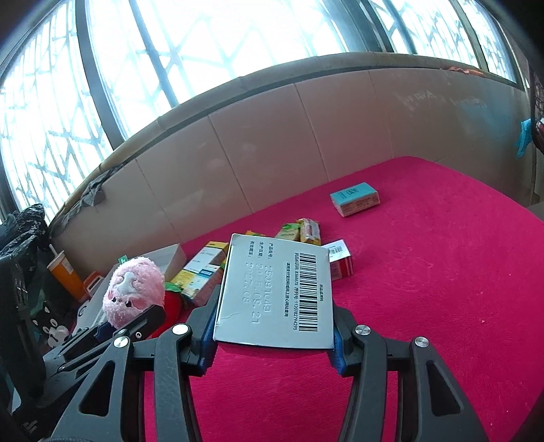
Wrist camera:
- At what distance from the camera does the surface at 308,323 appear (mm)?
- Somewhere near 81 mm.
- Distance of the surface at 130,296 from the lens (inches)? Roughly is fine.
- About 6 in.
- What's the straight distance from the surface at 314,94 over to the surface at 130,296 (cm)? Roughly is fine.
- Around 48 cm.
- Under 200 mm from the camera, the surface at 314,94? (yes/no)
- no
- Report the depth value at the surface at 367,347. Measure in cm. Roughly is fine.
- Maybe 6 cm.
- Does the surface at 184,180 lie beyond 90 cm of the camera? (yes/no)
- no
